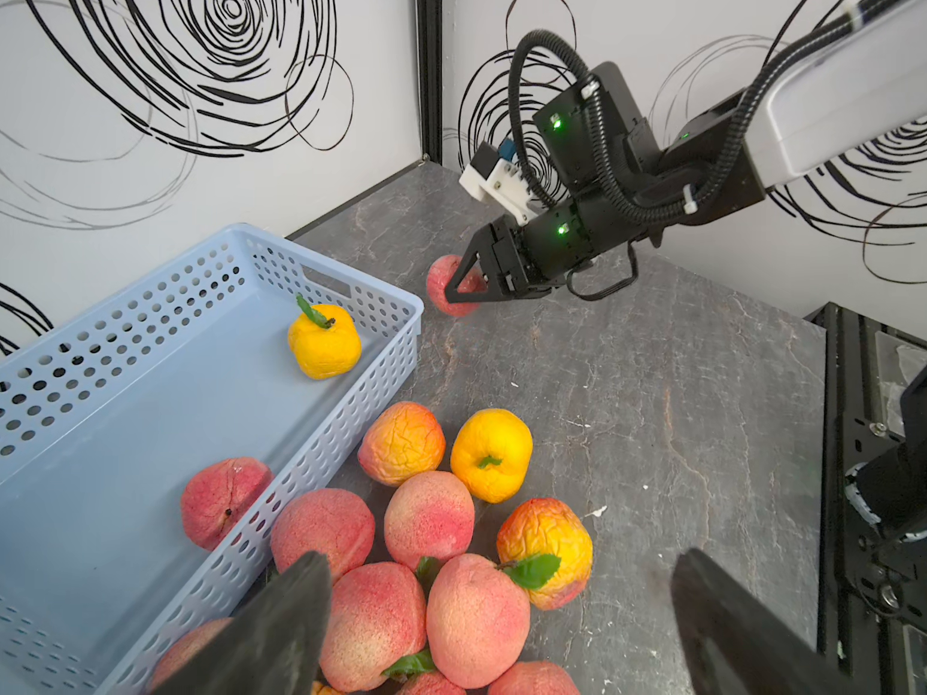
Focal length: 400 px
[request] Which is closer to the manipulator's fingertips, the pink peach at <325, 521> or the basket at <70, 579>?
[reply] The pink peach
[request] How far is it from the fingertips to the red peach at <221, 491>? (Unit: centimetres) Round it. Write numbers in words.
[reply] Twenty-nine centimetres
